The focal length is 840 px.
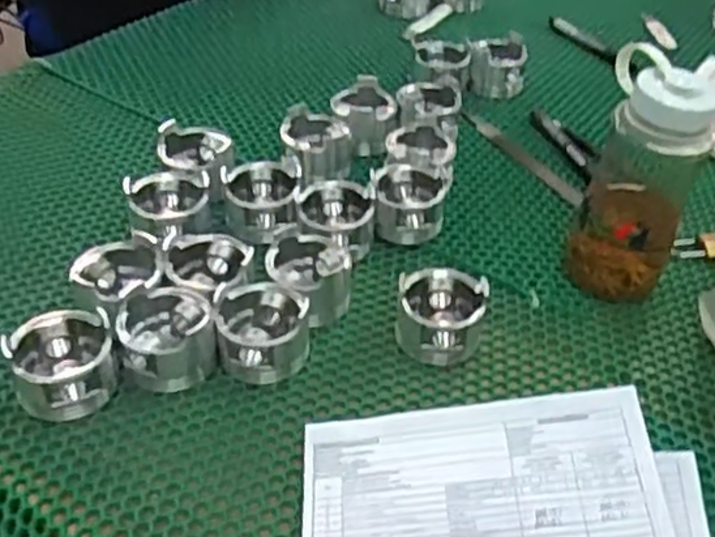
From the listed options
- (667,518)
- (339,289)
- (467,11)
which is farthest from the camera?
(467,11)

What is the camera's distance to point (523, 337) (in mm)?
637

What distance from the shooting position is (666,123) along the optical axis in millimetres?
576

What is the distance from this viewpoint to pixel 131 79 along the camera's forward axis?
0.912 metres

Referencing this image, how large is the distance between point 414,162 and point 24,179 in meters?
0.350

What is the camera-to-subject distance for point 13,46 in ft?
5.055

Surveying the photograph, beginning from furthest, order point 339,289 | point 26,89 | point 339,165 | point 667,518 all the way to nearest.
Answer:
point 26,89 > point 339,165 > point 339,289 > point 667,518

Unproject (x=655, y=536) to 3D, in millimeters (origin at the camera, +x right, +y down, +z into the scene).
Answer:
(167, 150, 462)

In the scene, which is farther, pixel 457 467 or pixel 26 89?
pixel 26 89

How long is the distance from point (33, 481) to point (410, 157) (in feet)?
1.279

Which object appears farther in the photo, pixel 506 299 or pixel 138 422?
pixel 506 299

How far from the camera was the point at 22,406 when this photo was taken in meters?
0.576

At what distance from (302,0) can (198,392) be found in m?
0.655

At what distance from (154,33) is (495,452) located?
693 millimetres

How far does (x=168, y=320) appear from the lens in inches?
24.14

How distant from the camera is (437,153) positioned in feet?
2.435

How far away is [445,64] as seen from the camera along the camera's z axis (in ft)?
2.966

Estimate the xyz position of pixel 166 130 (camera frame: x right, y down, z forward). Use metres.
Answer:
(-0.168, -0.122, 0.753)

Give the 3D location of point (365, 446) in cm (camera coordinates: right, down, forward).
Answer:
(0.6, 11.1, 52.8)

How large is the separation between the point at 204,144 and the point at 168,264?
0.176 m

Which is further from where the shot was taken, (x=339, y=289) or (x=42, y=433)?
(x=339, y=289)

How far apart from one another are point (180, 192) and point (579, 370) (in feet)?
1.177

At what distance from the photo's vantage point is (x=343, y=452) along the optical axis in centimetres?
52.7
